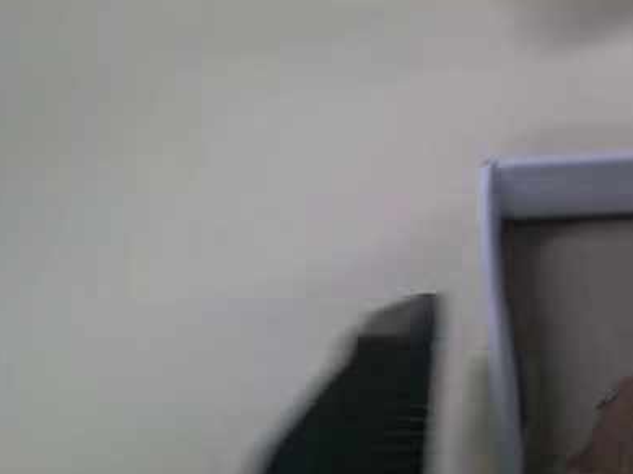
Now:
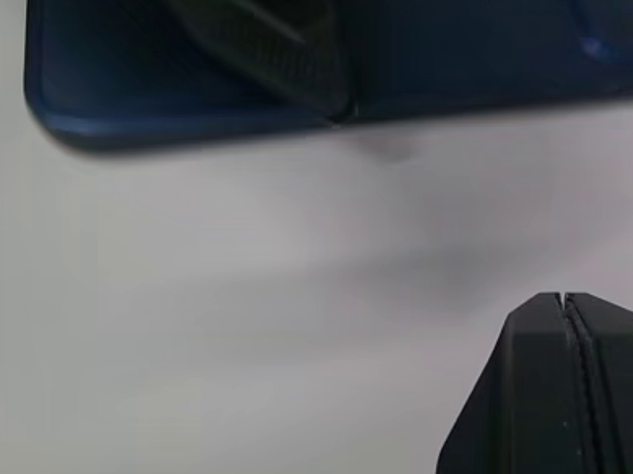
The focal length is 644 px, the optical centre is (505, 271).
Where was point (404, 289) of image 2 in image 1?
out of view
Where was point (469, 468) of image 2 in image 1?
on the gripper
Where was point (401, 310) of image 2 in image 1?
out of view
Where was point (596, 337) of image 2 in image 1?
on the gripper
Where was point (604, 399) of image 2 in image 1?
on the gripper
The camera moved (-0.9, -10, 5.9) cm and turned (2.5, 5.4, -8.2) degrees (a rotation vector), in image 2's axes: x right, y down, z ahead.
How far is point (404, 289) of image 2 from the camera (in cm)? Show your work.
Match in image 1: out of view, so can't triangulate
Depth ≈ 11.8 cm
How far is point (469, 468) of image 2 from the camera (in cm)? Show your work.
Match in image 1: it moves with the camera, so can't triangulate
Depth ≈ 6.4 cm
